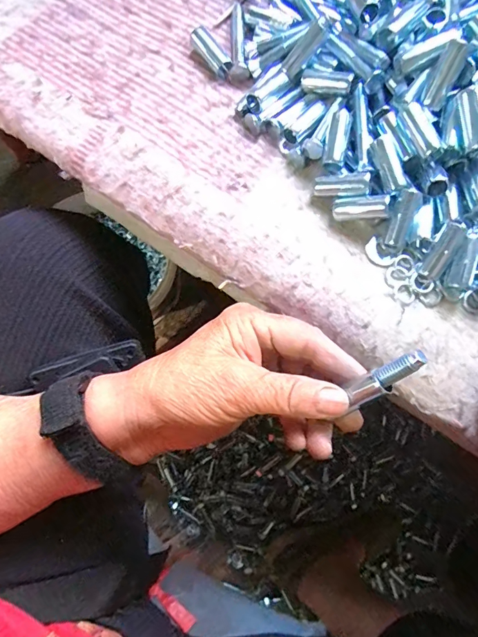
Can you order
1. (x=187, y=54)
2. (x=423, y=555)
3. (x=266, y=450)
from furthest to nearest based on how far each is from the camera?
(x=423, y=555) → (x=266, y=450) → (x=187, y=54)

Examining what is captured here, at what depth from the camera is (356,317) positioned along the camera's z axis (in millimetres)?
233

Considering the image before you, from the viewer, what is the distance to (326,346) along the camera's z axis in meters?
0.21

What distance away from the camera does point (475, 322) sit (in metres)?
0.24

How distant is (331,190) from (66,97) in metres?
0.18

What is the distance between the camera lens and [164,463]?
2.163ft

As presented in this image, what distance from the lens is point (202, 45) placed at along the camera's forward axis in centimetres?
25.9

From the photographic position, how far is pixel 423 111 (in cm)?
23.0

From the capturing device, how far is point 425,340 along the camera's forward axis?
0.23 m

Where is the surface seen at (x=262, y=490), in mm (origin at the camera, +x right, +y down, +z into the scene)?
(35, 260, 591)

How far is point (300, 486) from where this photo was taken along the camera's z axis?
60.6 cm

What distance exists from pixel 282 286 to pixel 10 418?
0.569 feet

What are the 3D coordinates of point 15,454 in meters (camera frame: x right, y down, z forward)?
(-0.120, 0.073, 0.210)

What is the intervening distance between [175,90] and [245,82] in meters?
0.05

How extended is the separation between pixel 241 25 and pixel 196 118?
0.07 m

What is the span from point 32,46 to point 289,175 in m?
0.19

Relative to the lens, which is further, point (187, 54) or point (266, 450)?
point (266, 450)

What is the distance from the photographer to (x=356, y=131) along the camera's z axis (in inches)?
9.56

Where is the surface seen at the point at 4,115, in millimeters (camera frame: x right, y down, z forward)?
(-154, -133, 257)

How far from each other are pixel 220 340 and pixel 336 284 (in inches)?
3.28

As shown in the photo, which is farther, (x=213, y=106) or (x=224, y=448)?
(x=224, y=448)

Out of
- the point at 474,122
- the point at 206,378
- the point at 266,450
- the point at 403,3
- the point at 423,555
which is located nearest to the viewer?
the point at 206,378

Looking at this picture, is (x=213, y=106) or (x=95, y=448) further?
(x=213, y=106)
